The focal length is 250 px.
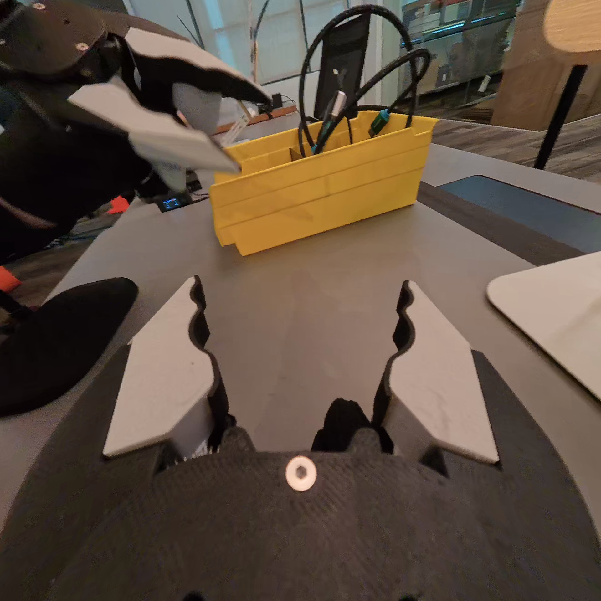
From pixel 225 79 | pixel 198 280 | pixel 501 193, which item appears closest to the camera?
pixel 198 280

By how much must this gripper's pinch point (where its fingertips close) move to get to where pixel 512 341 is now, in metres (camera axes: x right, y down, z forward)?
(0.157, 0.046, 0.035)

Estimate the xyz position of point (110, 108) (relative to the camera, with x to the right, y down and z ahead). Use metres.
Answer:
(-0.114, -0.115, 0.151)

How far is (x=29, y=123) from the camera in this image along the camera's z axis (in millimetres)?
178

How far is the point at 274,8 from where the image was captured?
362.5 cm

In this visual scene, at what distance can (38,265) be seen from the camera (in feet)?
7.849

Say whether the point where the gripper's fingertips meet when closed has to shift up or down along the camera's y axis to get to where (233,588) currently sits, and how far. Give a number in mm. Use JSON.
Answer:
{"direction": "down", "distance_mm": 57}

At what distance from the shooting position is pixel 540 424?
14.7cm

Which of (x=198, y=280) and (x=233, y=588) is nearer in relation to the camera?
(x=233, y=588)

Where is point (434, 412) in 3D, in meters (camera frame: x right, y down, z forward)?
(0.035, 0.029, 0.065)

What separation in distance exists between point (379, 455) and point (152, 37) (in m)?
0.275

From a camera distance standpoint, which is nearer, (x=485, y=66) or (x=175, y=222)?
(x=175, y=222)

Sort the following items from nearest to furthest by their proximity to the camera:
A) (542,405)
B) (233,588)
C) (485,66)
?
(233,588)
(542,405)
(485,66)

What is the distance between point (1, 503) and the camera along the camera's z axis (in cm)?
17.3

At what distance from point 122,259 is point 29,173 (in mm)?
249

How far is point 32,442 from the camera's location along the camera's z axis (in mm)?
204

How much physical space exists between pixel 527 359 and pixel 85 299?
45.6 centimetres

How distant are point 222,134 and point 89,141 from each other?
157.7 cm

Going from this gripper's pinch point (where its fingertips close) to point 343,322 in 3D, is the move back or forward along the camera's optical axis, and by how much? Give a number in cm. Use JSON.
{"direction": "forward", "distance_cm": 8.1}

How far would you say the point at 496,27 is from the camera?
3430 mm

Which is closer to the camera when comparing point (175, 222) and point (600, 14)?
point (600, 14)

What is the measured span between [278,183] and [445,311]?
22.5cm

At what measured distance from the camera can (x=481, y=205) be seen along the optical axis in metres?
0.334

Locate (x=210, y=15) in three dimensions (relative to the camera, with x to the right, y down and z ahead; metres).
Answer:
(-1.255, -3.969, 3.515)

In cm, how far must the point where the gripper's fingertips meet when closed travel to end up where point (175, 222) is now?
47.2

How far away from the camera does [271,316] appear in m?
0.257

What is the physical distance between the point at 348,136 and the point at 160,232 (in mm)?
399
